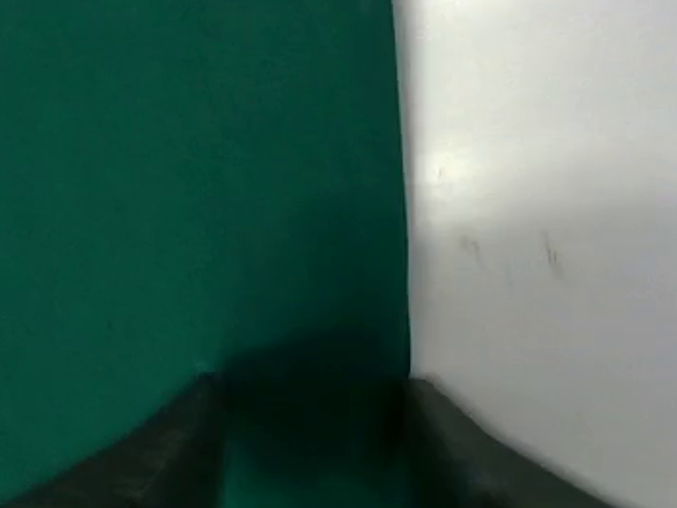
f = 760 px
Relative to the camera, the point at (532,211) sits at a depth of 14.0cm.
From where the picture was taken, the point at (8,127) is about 14.2cm away.
In the real scene, the point at (37,89) and the point at (532,211) are separated by 9.4cm, point to point.
In camera coordinates, the point at (37,89) has a depth of 14.0cm.
Measured in 3D, the distance from the point at (68,115) to the point at (564,393) is 10.7cm.
As far as I can tell, the point at (43,468) is 15.2cm from the camera.
From the lens, the point at (507,438) is about 14.6cm away.
